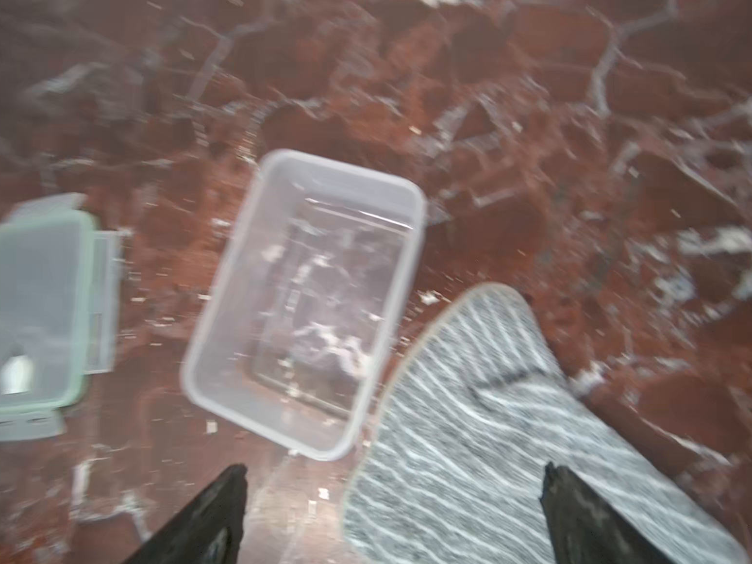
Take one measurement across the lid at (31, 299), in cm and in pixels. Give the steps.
True span ≈ 20.4 cm
Endpoints: (16, 412), (44, 212)
Span in the image = √((44 − 16)² + (412 − 212)²) = 202 px
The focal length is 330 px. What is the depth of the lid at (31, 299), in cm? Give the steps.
Depth = focal length × true span / span in the image = 330 × 20.4 / 202 = 33.3 cm
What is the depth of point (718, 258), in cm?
25.5
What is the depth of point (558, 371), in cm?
24.6
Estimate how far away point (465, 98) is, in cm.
31.3
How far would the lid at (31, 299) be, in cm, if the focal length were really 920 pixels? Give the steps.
Depth = focal length × true span / span in the image = 920 × 20.4 / 202 = 92.9 cm
